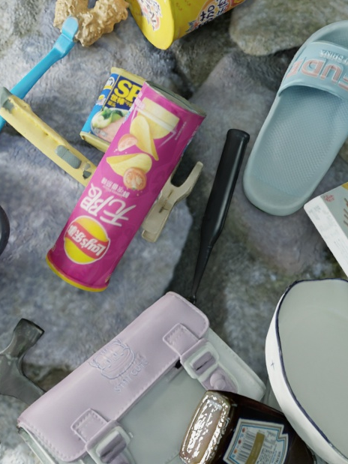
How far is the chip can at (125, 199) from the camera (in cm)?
68.8
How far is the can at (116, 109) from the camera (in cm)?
75.0
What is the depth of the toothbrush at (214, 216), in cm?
74.5
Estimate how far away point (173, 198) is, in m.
0.725
